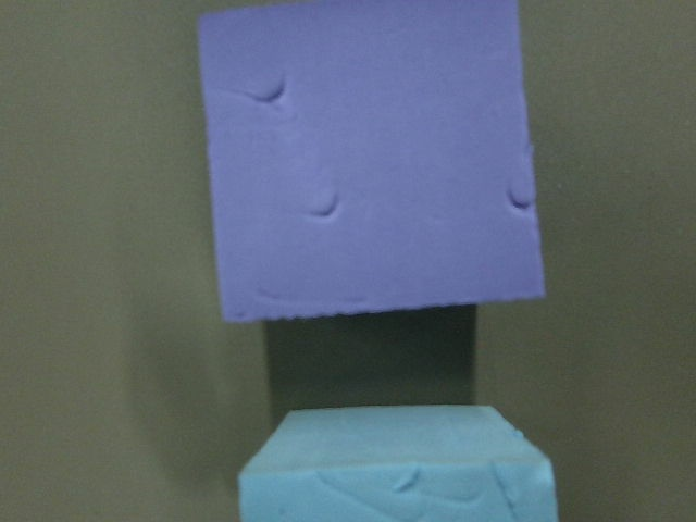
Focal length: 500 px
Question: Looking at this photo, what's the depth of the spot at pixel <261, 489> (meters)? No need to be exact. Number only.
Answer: 0.09

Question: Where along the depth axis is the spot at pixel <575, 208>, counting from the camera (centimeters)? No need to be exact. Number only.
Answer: 15

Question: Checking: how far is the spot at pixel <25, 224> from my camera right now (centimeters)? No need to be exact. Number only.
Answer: 16

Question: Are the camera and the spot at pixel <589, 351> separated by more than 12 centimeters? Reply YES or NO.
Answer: YES.

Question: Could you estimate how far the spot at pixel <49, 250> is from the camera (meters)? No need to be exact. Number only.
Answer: 0.16

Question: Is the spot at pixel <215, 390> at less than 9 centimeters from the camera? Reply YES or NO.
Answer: NO.

